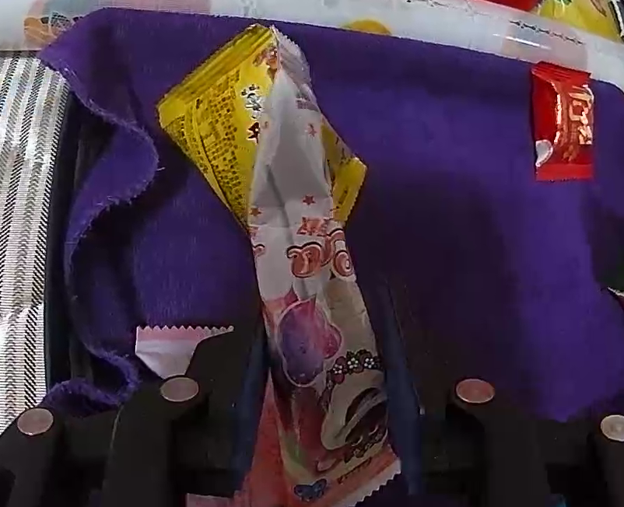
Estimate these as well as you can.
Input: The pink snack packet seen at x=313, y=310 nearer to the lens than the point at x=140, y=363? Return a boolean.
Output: true
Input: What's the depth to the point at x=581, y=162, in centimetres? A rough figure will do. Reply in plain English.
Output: Looking through the camera, the point at x=581, y=162 is about 26 centimetres away.
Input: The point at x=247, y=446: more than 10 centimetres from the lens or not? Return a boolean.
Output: false
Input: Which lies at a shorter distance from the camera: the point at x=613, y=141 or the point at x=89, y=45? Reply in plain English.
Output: Measured from the camera, the closer of the point at x=613, y=141 and the point at x=89, y=45 is the point at x=89, y=45.
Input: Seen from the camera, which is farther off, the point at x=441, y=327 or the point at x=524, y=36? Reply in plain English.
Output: Checking the point at x=441, y=327 against the point at x=524, y=36, the farther from the camera turns out to be the point at x=524, y=36.
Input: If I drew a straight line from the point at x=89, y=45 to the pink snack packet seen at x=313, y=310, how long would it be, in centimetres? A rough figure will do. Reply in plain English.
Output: Between the point at x=89, y=45 and the pink snack packet seen at x=313, y=310, the distance is 13 centimetres.
